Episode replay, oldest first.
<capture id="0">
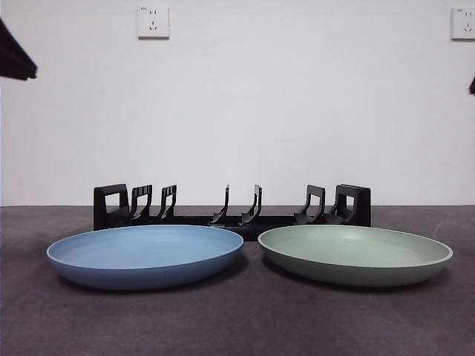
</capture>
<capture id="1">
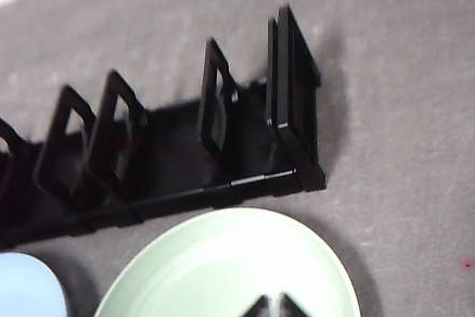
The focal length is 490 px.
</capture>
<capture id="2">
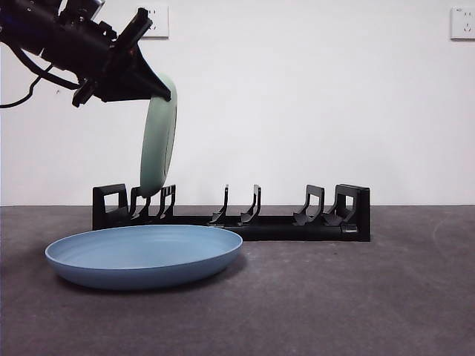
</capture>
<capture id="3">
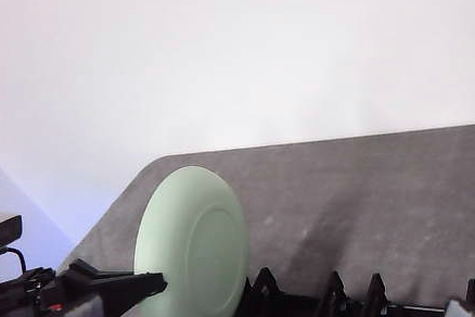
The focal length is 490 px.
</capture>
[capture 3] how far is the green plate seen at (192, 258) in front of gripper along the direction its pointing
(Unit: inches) Around 12.3 inches.
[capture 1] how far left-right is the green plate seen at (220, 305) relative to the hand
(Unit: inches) Left 1.6 inches.
